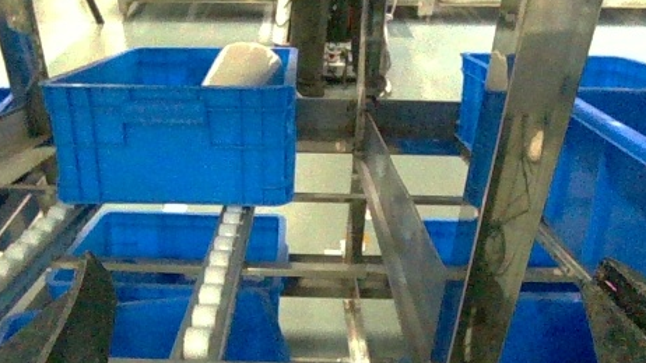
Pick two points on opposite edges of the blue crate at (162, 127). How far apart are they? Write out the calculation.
Real size ≈ 30.8 cm
Edge pixels: (52, 127), (295, 127)
Size in the image = 295 − 52 = 243 px
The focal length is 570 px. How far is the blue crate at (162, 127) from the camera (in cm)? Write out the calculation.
Depth = focal length × real size / size in the image = 570 × 30.8 / 243 = 72.2 cm
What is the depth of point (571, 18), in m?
0.278
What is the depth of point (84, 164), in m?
0.724
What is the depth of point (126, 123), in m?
0.705
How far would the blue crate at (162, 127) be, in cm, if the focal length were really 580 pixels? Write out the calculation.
Depth = focal length × real size / size in the image = 580 × 30.8 / 243 = 73.5 cm
